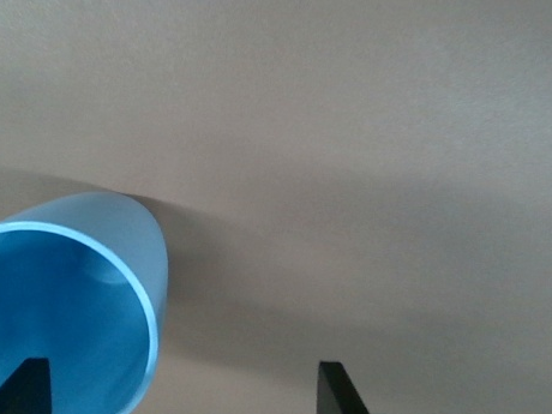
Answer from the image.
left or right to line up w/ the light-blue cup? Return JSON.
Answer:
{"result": "left"}
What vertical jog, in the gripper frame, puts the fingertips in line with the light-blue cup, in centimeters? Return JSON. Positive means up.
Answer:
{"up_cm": 1.1}
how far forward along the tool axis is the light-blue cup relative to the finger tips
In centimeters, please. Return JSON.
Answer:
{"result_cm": 7.4}
